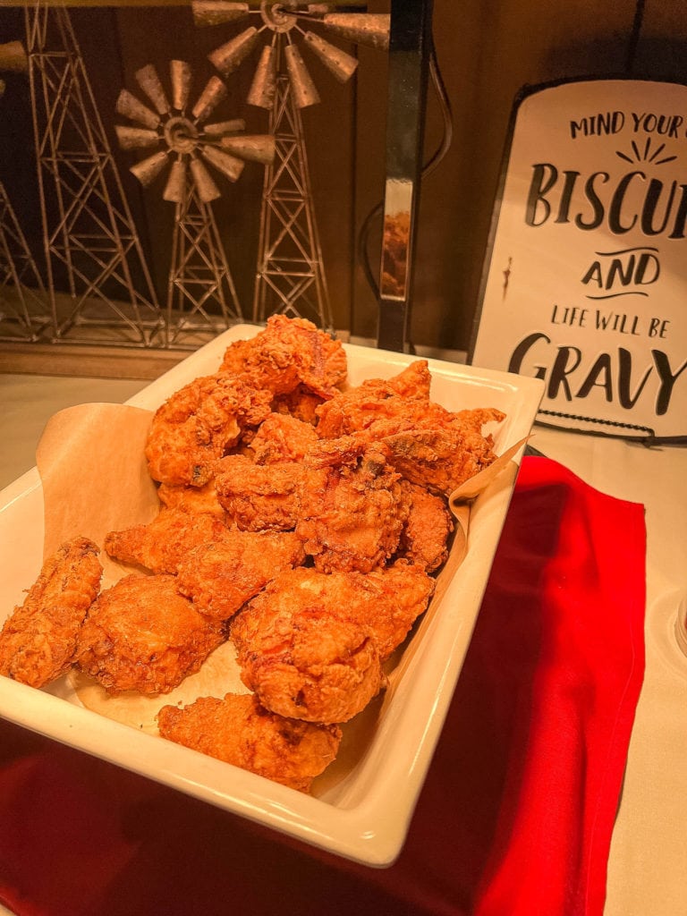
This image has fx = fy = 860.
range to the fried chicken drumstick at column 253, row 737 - 21.1 in
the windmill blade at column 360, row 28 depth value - 32.2 in
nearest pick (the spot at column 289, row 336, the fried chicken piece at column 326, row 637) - the fried chicken piece at column 326, row 637
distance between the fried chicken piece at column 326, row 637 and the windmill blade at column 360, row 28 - 23.4 in
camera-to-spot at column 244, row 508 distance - 26.3 in
